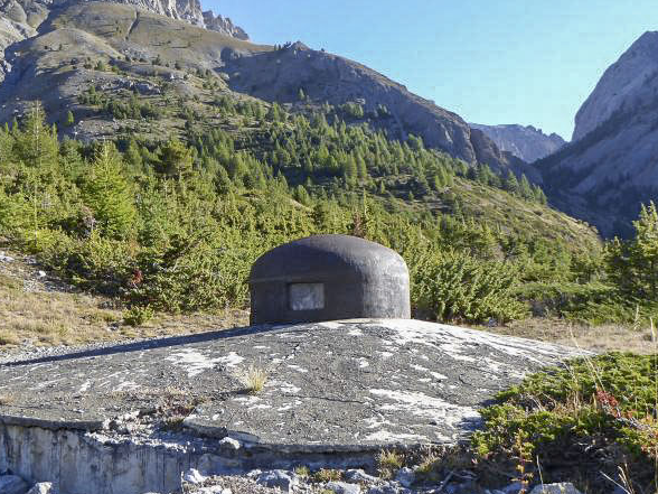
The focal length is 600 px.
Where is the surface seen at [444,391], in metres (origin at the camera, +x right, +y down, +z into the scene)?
(1.39, 1.76, 7.15)

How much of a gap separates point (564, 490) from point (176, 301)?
16.1 metres

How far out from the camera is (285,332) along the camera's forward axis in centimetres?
1003

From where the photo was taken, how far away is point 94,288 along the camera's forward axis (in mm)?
19569

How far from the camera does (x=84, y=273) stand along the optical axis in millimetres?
20163

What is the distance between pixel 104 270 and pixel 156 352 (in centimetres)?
1171

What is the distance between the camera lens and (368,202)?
60.5m

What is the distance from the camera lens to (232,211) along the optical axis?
3388cm

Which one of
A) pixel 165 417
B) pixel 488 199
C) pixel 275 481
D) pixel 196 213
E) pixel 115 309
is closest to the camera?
pixel 275 481

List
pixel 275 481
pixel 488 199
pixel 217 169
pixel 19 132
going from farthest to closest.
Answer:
pixel 488 199, pixel 217 169, pixel 19 132, pixel 275 481

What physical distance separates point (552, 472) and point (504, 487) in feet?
1.49

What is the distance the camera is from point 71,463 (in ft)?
19.6

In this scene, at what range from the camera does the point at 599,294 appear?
78.1ft

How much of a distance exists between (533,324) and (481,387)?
13266mm

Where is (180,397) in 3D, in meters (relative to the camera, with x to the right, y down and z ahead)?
(-1.73, 1.76, 6.81)

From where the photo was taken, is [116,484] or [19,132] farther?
[19,132]

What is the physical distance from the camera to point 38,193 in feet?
92.4

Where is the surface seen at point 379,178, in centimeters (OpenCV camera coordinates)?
(669, -888, 8040)

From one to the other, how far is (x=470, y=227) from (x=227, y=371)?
39935 mm

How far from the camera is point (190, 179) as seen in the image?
1744 inches

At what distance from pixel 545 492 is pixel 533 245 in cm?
5555

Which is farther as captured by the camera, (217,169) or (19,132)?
(217,169)

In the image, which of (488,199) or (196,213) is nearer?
(196,213)
